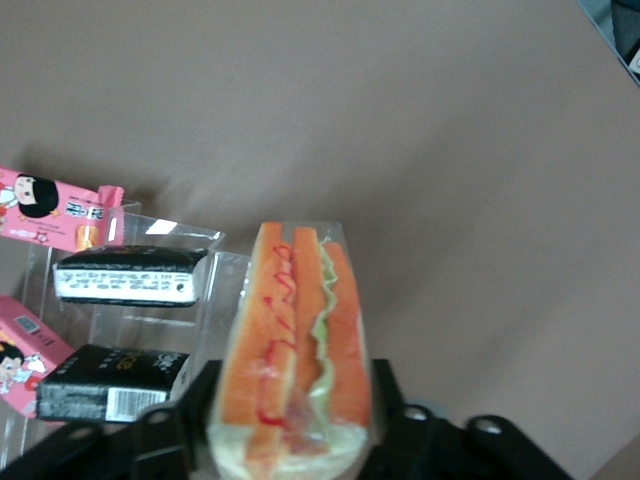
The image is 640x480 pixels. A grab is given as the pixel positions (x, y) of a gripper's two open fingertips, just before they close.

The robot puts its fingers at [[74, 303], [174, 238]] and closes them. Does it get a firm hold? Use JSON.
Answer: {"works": false, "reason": "slips"}

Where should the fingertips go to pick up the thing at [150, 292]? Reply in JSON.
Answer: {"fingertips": [[144, 231], [148, 312]]}

